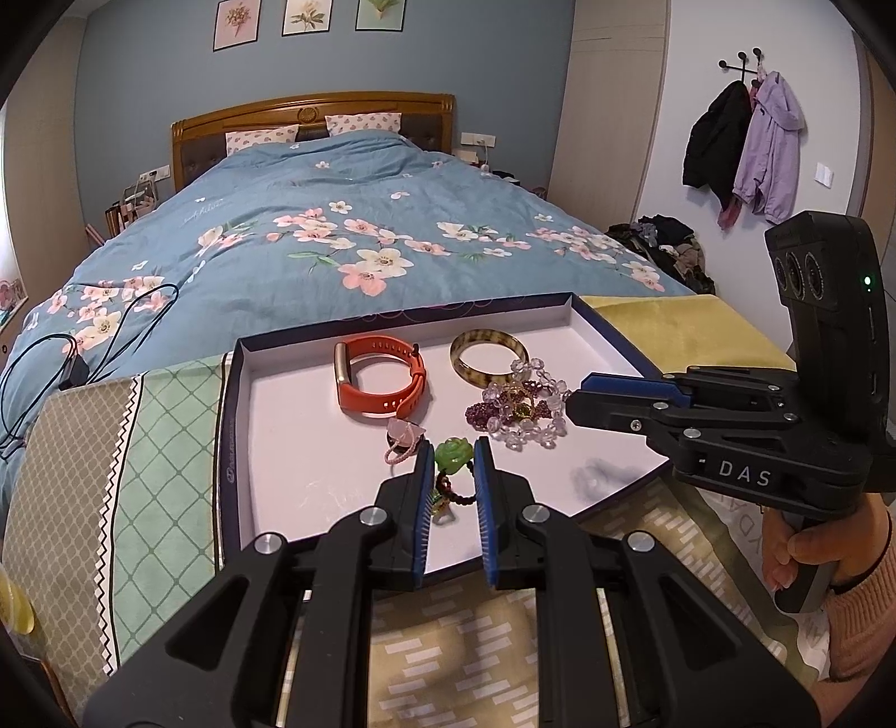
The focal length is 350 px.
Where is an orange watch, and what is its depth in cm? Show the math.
Location: (353, 400)
Edge pixels: (334, 368), (425, 382)
Size in pixels = sqrt((425 - 334)^2 + (382 - 368)^2) = 92 px
Real size: about 5.9 cm
Depth = focal length * real size / size in pixels = 350 * 5.9 / 92 = 22.4 cm
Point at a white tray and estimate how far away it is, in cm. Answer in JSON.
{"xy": [300, 463], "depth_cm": 18.2}
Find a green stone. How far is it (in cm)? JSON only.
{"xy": [455, 451], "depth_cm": 13.0}
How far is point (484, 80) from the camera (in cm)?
172.7
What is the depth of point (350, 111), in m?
1.57
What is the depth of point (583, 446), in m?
0.21
